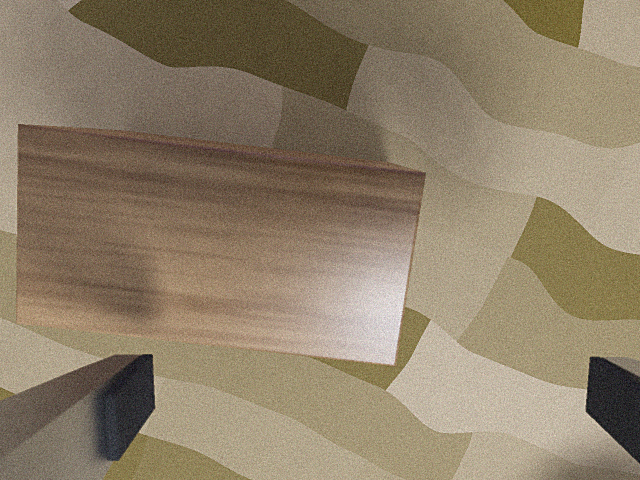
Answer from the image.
<question>What's the z-distance of the block at pixel x=214, y=242 from the camera? Report lengths in cm. Answer in a sentence.</question>
<answer>That's 14.2 centimeters.</answer>
<question>the camera and the point at x=265, y=310 less than 34 centimeters apart?</question>
<answer>Yes</answer>
<question>Tell me which of the point at x=65, y=119 and the point at x=212, y=262 sits nearer to the lens. Answer in a sentence.</question>
<answer>The point at x=212, y=262 sits closer.</answer>
